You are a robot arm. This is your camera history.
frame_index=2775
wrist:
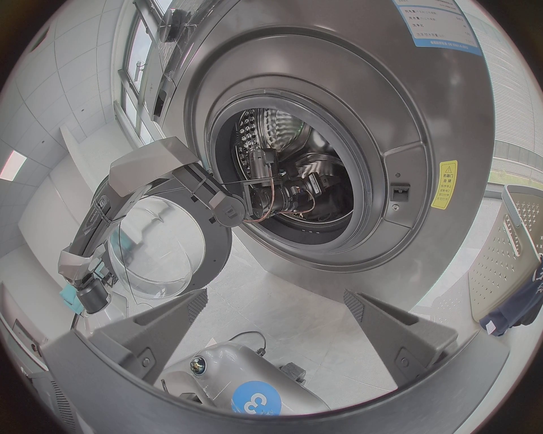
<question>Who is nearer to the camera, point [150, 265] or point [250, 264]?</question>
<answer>Comparing how far point [150, 265] and point [250, 264] are from the camera, the nearer is point [150, 265].</answer>
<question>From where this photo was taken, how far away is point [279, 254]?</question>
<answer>From the lens, point [279, 254] is about 41.7 cm away.</answer>
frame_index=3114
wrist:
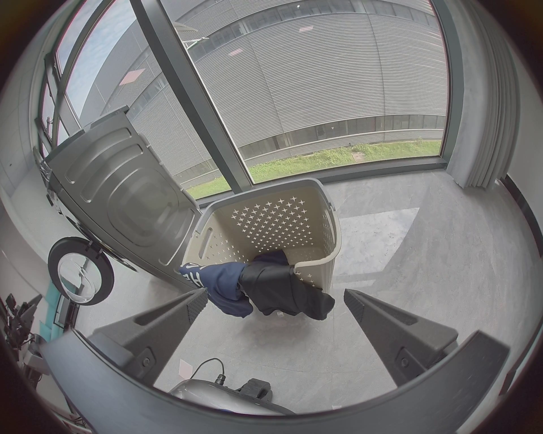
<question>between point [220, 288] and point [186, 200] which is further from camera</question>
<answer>Checking point [220, 288] against point [186, 200], the farther from the camera turns out to be point [186, 200].</answer>
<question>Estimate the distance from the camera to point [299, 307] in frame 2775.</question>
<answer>The camera sees point [299, 307] in frame 2775 at a depth of 50.2 cm.</answer>
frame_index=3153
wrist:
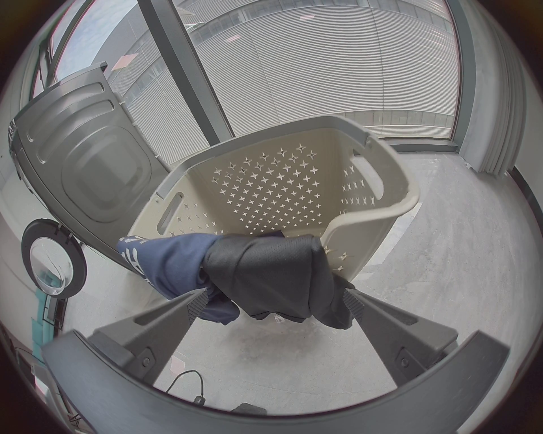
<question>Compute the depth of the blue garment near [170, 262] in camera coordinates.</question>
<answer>The depth of the blue garment near [170, 262] is 13.0 cm.</answer>
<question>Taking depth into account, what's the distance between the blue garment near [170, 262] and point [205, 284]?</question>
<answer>The real-world distance between the blue garment near [170, 262] and point [205, 284] is approximately 4.3 cm.</answer>
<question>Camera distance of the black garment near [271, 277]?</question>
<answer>Measured from the camera, the black garment near [271, 277] is 13.0 cm away.</answer>
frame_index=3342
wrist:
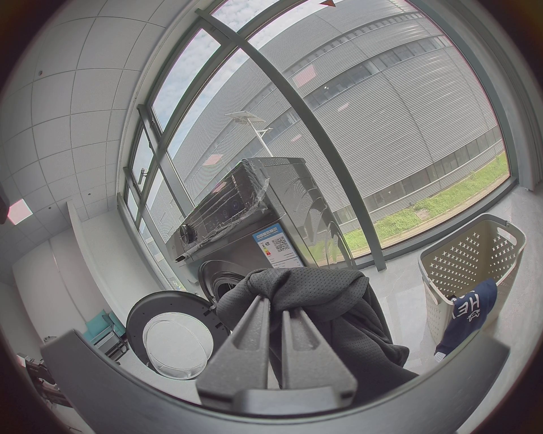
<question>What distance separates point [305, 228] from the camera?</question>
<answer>The distance between the lens and point [305, 228] is 30.6 cm.</answer>
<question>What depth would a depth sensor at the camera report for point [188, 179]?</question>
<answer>Relative to the camera, point [188, 179] sits at a depth of 146.4 cm.</answer>
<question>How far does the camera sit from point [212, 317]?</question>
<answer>The camera sees point [212, 317] at a depth of 50.1 cm.</answer>
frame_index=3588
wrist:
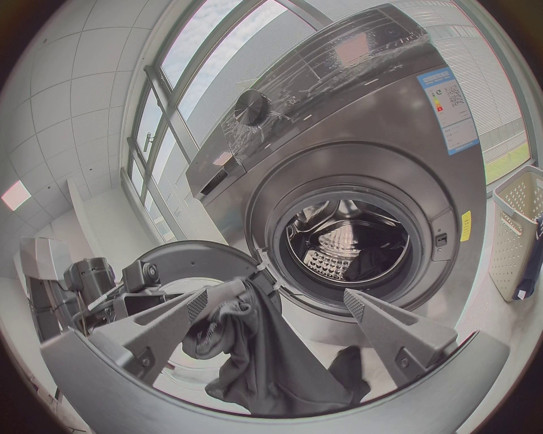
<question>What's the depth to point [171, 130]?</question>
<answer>From the lens, point [171, 130] is about 118.7 cm away.</answer>
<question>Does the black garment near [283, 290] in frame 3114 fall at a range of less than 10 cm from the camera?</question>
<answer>No</answer>
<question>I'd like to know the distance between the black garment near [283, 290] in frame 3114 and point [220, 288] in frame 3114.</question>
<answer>Measured point to point, the black garment near [283, 290] in frame 3114 and point [220, 288] in frame 3114 are 13.1 cm apart.</answer>
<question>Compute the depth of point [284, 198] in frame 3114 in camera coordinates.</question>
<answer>Relative to the camera, point [284, 198] in frame 3114 sits at a depth of 43.9 cm.</answer>
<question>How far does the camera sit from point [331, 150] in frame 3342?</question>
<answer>The scene depth at point [331, 150] in frame 3342 is 70.7 cm.</answer>
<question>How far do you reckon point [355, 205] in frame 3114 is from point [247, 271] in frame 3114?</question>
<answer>Taking depth into account, point [355, 205] in frame 3114 and point [247, 271] in frame 3114 are 64.9 cm apart.</answer>
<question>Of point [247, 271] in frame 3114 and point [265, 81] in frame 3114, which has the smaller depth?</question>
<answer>Measured from the camera, the closer of point [247, 271] in frame 3114 and point [265, 81] in frame 3114 is point [247, 271] in frame 3114.</answer>
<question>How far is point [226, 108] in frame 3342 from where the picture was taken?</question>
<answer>Seen from the camera, point [226, 108] in frame 3342 lies at a depth of 98.6 cm.</answer>
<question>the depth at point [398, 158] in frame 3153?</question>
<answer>The camera is separated from point [398, 158] in frame 3153 by 11.1 cm.</answer>
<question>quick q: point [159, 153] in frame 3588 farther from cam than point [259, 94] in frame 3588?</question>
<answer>Yes</answer>
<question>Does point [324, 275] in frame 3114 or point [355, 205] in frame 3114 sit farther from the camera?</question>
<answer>From the camera's viewpoint, the farther of point [324, 275] in frame 3114 and point [355, 205] in frame 3114 is point [355, 205] in frame 3114.</answer>
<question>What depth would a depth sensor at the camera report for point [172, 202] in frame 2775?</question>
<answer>Point [172, 202] in frame 2775 is at a depth of 32.4 cm.</answer>
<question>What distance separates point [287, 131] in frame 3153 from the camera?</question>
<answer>The photo places point [287, 131] in frame 3153 at a depth of 26.2 cm.</answer>
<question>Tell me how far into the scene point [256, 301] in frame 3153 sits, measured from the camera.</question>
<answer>Point [256, 301] in frame 3153 appears at a camera distance of 16.6 cm.</answer>
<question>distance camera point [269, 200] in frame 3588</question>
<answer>Point [269, 200] in frame 3588 appears at a camera distance of 28.6 cm.</answer>
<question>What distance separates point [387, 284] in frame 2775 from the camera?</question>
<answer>Along the camera's viewing axis, point [387, 284] in frame 2775 is 23.2 cm out.</answer>
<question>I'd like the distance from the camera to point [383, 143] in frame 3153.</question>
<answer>The distance from the camera to point [383, 143] in frame 3153 is 13.1 cm.</answer>
